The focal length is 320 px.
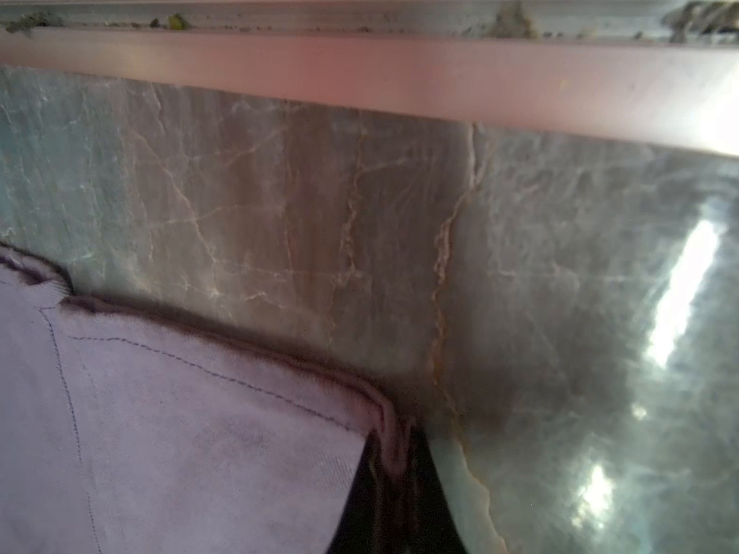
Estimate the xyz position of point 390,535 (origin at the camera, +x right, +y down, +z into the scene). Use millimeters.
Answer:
(5, 56, 76)

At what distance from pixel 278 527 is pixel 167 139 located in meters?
0.139

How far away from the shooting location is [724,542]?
2.71 inches

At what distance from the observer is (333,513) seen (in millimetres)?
116

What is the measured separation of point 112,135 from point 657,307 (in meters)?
0.176

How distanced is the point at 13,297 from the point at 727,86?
292 mm

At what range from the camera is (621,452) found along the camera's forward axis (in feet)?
0.243

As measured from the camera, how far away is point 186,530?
155 mm

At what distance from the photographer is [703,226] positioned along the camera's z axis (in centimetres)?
5.8

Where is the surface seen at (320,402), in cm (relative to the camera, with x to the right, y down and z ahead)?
(-1.5, 3.8, 10.7)

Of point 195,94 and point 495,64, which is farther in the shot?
point 195,94

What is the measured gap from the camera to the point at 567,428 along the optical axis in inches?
3.08

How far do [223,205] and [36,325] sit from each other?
14.7 centimetres

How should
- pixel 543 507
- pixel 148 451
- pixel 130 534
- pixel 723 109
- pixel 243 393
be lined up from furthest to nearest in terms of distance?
1. pixel 130 534
2. pixel 148 451
3. pixel 243 393
4. pixel 543 507
5. pixel 723 109

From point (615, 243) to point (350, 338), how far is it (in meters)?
0.072

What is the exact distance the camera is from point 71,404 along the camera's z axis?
0.590ft

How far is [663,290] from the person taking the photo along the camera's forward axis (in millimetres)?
63

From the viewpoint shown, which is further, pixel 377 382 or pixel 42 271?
pixel 42 271

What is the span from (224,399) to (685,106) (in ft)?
0.522

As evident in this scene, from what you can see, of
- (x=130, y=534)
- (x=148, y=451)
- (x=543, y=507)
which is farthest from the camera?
(x=130, y=534)

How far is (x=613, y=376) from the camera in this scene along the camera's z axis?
7.1cm

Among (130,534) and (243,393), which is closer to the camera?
(243,393)

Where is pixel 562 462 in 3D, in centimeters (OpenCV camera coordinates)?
(5.0, 4.4, 8.1)
